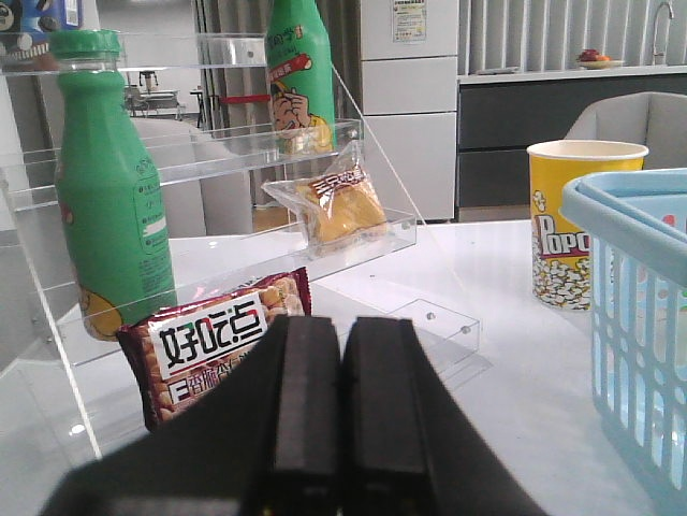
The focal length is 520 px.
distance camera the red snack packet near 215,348 Maybe 35.7 cm.
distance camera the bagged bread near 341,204 Maybe 48.9 cm.
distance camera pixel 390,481 Maybe 6.9 cm.
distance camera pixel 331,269 Maybe 48.1 cm.
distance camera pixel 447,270 Maybe 73.7 cm.
